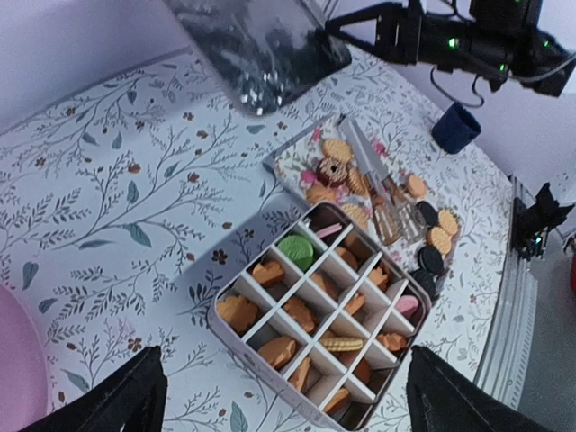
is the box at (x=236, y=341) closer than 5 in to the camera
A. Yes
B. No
B
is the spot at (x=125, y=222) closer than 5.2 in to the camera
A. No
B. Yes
A
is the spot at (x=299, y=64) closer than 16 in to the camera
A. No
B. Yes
B
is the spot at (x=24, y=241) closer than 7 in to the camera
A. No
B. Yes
A
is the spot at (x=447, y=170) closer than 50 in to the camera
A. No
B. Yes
B
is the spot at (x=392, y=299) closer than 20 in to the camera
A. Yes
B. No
A
